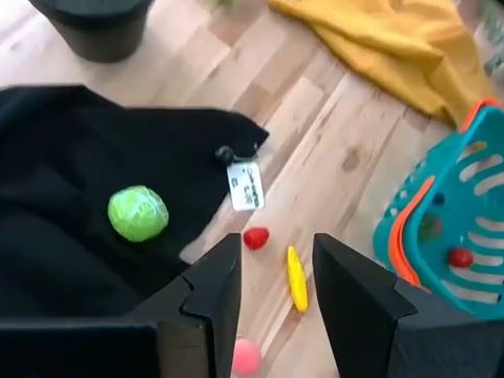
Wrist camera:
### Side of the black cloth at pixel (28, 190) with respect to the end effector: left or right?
Left.

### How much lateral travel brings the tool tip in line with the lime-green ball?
Left: 11.0 centimeters.

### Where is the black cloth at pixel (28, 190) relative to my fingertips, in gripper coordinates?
Left: 19.8 centimeters; down: 4.0 centimeters; forward: 16.9 centimeters.

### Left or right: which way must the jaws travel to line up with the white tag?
Left.

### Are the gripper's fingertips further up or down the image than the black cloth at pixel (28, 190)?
Down.

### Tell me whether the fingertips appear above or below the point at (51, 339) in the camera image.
Above.

